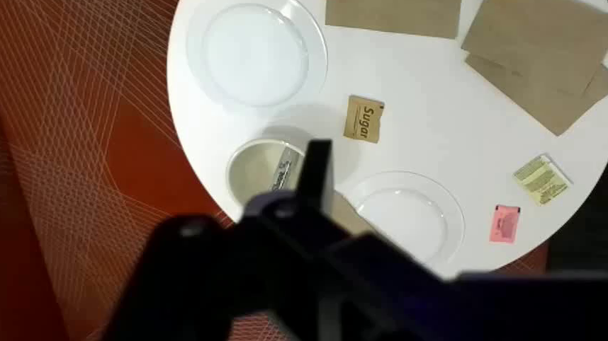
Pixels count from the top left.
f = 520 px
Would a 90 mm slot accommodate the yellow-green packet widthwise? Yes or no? Yes
